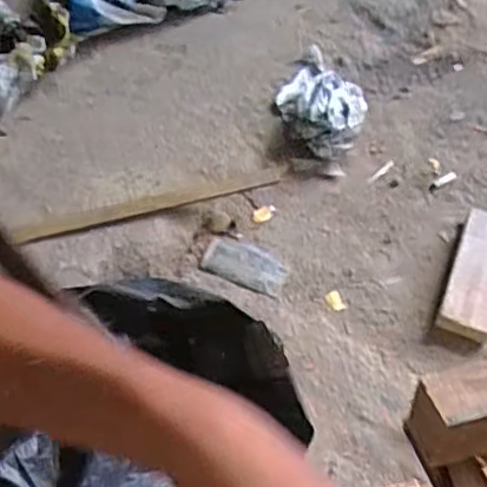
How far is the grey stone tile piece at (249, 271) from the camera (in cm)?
69.9
